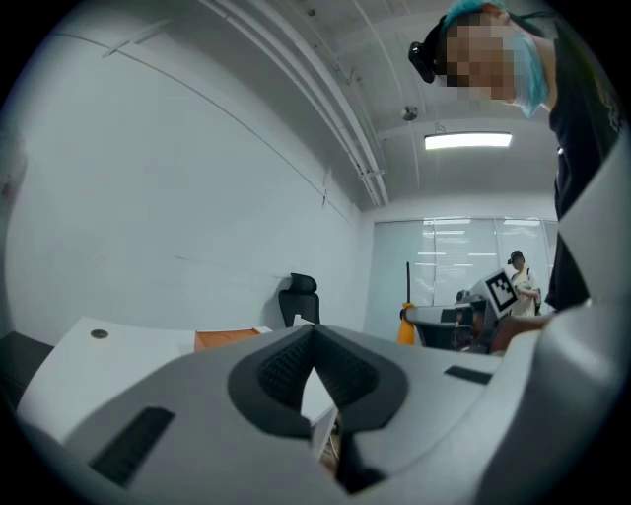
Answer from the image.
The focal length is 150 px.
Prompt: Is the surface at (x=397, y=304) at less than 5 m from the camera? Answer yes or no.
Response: Yes

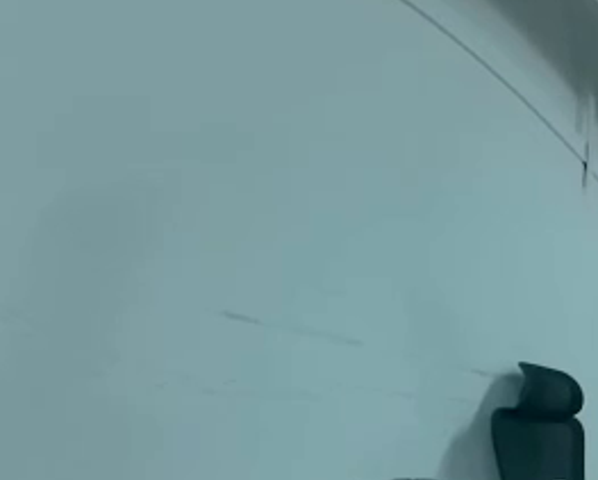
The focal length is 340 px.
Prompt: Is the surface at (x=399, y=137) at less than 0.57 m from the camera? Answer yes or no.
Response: No

